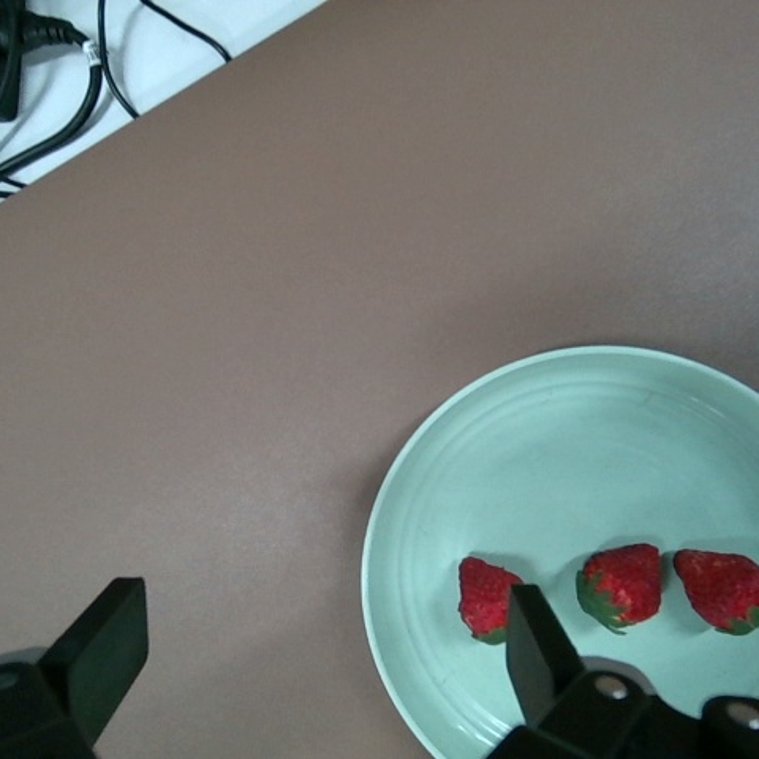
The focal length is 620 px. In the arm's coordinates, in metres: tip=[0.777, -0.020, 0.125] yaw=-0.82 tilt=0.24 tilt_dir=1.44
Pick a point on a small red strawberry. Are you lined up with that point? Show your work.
Small red strawberry: pixel (486, 584)
Going straight down, the gripper lands at: (379, 551)
Gap right in the image ≈ 0.045 m
Gap up in the image ≈ -0.013 m
Image right, in the arm's axes = (cos(yaw), sin(yaw)) = (cos(-0.82), sin(-0.82)) = (0.682, -0.731)
Image up, in the arm's axes = (-sin(yaw), cos(yaw)) = (0.731, 0.682)
Move = gap right * image right + gap up * image up = 0.045 * (0.682, -0.731) + (-0.013) * (0.731, 0.682) = (0.021, -0.042) m
New position = tip + move = (0.777, -0.020) + (0.021, -0.042) = (0.798, -0.062) m
Length of the move = sqrt(0.021^2 + (-0.042)^2) = 0.047 m
Lined up (within 0.02 m)? 0.047 >= 0.02, so no
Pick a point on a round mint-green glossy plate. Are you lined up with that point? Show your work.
Round mint-green glossy plate: pixel (577, 451)
Going straight down, the gripper lands at: (379, 551)
Gap right in the image ≈ 0.088 m
Gap up in the image ≈ 0.041 m
Image right, in the arm's axes = (cos(yaw), sin(yaw)) = (cos(-0.82), sin(-0.82)) = (0.682, -0.731)
Image up, in the arm's axes = (-sin(yaw), cos(yaw)) = (0.731, 0.682)
Move = gap right * image right + gap up * image up = 0.088 * (0.682, -0.731) + 0.041 * (0.731, 0.682) = (0.090, -0.036) m
New position = tip + move = (0.777, -0.020) + (0.090, -0.036) = (0.867, -0.056) m
Length of the move = sqrt(0.090^2 + (-0.036)^2) = 0.097 m
Lined up (within 0.02 m)? 0.097 >= 0.02, so no
